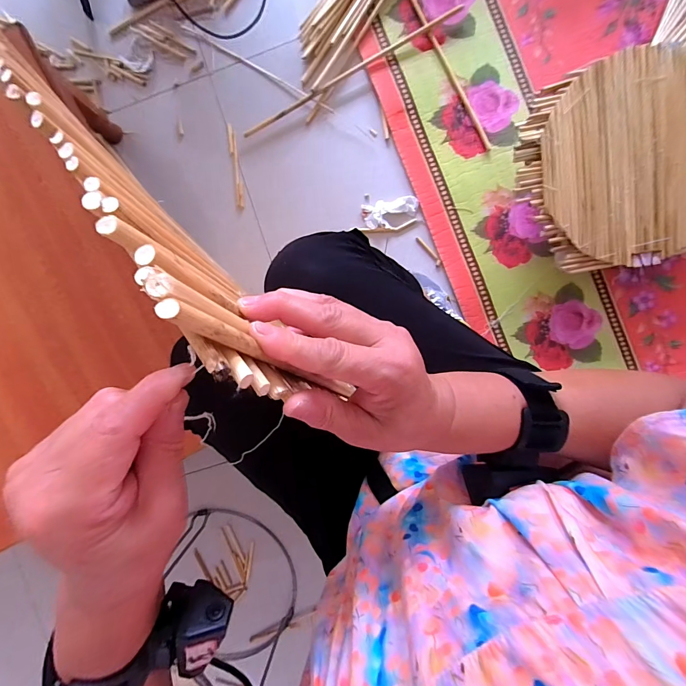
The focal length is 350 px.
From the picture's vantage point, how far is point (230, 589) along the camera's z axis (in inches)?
31.76

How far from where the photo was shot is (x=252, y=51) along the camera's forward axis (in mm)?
735

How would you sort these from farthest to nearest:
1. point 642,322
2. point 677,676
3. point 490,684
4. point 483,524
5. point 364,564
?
point 642,322, point 364,564, point 483,524, point 490,684, point 677,676

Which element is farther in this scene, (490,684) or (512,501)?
(512,501)

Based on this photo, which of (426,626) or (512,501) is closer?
(426,626)

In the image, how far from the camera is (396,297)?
15.46 inches

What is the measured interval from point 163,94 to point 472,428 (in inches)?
35.93

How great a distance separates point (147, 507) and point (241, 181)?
2.400ft

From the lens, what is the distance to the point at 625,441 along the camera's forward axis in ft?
0.803

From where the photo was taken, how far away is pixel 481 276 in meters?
0.724

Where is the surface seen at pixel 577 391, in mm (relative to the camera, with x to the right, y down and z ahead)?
(172, 35, 259)

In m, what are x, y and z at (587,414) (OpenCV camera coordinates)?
(0.176, 0.051, 0.254)

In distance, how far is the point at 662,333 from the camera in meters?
0.717

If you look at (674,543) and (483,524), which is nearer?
(674,543)

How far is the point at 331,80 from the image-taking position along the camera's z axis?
2.371 ft

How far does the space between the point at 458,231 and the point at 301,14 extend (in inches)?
21.46

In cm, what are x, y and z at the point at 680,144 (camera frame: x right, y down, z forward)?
(55.4, -32.6, 58.0)

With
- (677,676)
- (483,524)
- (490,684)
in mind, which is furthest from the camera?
(483,524)

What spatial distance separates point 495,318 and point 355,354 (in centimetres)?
63.3

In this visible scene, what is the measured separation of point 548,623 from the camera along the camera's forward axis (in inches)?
6.68

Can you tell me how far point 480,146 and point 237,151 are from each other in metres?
0.498

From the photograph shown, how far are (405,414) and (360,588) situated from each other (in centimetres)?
15.6

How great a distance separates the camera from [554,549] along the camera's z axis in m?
0.200
